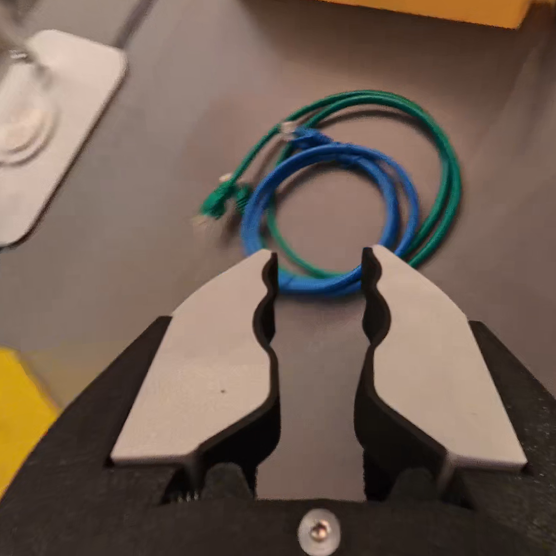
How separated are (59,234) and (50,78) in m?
0.183

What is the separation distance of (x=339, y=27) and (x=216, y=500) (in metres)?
0.344

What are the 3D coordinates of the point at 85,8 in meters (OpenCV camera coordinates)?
(-0.208, -0.301, 0.440)

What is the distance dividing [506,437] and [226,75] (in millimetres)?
353

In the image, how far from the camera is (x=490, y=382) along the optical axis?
71 mm

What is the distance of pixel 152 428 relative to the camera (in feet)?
0.230

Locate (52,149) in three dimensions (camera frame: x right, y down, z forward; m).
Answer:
(-0.218, -0.127, 0.397)

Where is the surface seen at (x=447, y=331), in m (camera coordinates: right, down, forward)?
(0.042, 0.013, 0.085)

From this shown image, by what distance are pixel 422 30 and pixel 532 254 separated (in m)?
0.190

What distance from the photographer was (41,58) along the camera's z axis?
1.443 ft

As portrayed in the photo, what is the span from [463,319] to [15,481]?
0.095m

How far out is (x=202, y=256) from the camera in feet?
0.983

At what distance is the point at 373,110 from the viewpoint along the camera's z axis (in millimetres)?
266

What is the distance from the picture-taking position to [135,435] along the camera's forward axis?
69 millimetres

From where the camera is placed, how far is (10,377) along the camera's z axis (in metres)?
0.322

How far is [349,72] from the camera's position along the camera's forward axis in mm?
282

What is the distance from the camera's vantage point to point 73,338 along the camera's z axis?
1.096ft
